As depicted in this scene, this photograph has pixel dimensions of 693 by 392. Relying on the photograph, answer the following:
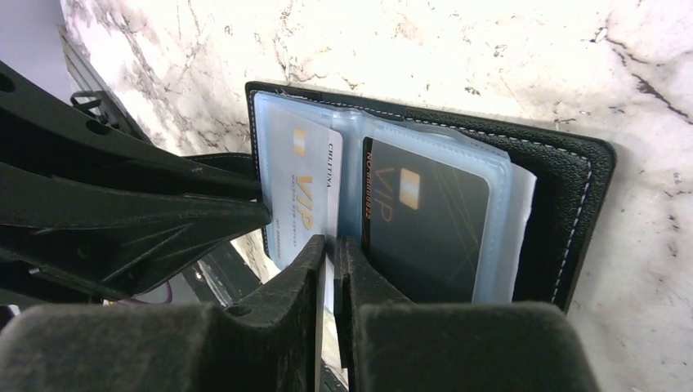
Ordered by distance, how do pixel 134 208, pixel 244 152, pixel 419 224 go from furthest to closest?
pixel 244 152, pixel 134 208, pixel 419 224

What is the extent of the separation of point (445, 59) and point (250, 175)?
131 mm

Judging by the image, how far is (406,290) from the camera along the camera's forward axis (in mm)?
126

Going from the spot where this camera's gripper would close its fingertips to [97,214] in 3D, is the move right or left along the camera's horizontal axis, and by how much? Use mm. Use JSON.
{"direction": "left", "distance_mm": 88}

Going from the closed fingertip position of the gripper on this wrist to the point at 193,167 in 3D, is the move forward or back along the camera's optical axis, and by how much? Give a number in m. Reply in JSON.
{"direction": "forward", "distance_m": 0.020}

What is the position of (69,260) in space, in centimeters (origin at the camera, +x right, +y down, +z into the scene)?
(-11.4, 2.5, 14.2)

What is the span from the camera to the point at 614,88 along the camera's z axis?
77 millimetres

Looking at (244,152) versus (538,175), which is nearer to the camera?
(538,175)

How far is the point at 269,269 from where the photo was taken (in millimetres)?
229

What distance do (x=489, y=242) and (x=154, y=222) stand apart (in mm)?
137

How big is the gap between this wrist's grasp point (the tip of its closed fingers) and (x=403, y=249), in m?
0.04

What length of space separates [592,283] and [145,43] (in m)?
0.33

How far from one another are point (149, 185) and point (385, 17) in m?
0.13

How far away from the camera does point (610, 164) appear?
0.08 m

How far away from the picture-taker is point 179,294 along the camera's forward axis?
1.347 feet

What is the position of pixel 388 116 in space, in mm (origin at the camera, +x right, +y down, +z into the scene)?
(14, -28, 122)

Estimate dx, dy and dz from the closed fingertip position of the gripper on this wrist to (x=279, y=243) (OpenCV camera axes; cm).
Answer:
(-3.0, 0.6, 3.9)

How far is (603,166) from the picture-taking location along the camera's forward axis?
0.08 metres

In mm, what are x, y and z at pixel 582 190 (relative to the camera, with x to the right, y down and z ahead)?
(55, -2, 83)

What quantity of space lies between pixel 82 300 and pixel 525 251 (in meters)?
0.19

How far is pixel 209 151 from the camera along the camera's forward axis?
0.25m

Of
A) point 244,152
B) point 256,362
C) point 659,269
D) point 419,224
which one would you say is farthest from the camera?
point 244,152

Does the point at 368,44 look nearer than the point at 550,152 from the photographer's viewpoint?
No

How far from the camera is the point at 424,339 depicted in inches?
1.25

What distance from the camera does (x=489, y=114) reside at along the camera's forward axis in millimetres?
99

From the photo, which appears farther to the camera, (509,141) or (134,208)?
(134,208)
